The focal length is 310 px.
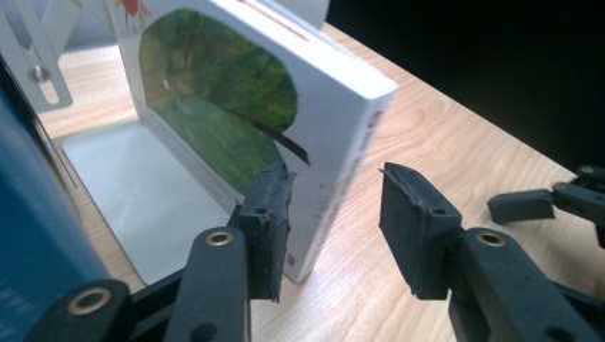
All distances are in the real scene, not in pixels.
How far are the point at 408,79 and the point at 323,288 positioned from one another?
30.2 centimetres

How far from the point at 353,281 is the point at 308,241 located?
5.9cm

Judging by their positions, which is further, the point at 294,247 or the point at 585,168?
the point at 585,168

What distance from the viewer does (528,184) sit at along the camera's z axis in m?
0.29

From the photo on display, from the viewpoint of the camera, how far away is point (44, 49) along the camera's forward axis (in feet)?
0.59

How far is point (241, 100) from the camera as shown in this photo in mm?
135

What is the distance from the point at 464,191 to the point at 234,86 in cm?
21.9

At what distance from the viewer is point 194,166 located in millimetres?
205

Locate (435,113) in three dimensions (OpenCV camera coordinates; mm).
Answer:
(147, -64, 344)

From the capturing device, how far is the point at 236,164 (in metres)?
0.17

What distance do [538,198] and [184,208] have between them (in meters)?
0.24

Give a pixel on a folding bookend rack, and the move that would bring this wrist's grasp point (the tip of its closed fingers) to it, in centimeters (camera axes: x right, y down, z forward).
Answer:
(134,207), offset (-11.4, 1.5, 7.7)

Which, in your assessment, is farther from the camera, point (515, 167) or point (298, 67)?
point (515, 167)

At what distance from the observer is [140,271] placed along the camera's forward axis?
6.52 inches

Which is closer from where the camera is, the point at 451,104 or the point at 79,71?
the point at 79,71

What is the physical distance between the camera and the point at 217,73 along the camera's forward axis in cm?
14.0

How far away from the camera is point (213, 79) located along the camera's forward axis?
0.472ft

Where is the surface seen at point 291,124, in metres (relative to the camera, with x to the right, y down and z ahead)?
(-0.004, -0.018, 0.120)
